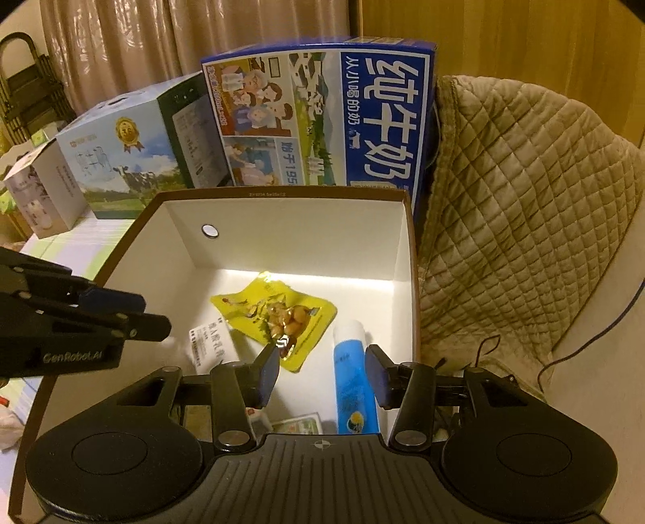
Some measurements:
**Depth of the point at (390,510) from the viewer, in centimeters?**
~3.8 cm

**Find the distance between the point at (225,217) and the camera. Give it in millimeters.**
~285 mm

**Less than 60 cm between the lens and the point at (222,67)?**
yes

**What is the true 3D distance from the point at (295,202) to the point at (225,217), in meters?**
~0.078 m

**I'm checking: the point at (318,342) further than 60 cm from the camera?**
no

